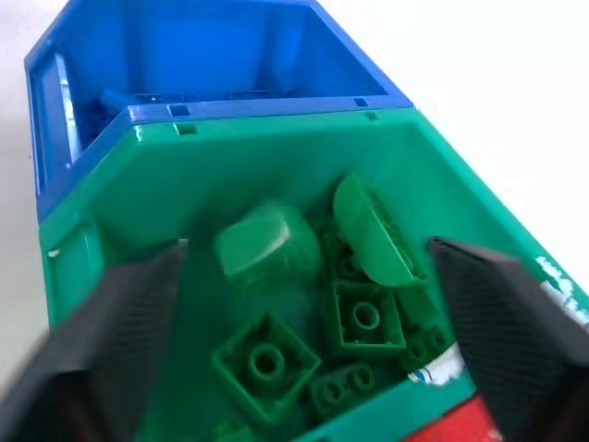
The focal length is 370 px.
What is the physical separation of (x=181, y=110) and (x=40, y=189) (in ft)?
0.216

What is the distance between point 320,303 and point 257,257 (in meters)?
0.048

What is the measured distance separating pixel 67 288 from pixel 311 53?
0.696 feet

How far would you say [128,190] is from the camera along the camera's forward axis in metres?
0.131

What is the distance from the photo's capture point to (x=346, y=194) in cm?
19.0

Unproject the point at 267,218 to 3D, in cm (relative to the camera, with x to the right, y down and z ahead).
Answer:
(-1.2, -0.1, 16.2)

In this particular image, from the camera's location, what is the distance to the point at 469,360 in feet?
0.264

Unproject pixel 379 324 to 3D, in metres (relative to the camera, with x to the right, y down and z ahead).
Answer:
(0.040, 0.048, 0.171)

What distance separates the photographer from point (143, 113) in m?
0.128

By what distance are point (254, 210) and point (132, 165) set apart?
6.1 centimetres

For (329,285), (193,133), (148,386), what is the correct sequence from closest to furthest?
1. (148,386)
2. (193,133)
3. (329,285)

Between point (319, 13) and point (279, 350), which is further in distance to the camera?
point (319, 13)

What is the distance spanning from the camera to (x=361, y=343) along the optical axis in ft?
0.532

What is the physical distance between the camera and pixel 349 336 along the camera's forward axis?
167 mm

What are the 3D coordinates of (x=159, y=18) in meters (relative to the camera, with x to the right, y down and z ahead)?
(-0.077, -0.115, 0.205)

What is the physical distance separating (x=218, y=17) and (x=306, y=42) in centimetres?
6.5

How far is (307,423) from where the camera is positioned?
146 millimetres

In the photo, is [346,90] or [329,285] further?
[346,90]

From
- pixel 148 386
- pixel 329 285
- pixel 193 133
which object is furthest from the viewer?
pixel 329 285

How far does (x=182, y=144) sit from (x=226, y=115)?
0.079 feet

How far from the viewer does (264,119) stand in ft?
0.493

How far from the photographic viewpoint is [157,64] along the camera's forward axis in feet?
0.727

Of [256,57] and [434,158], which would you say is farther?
[256,57]
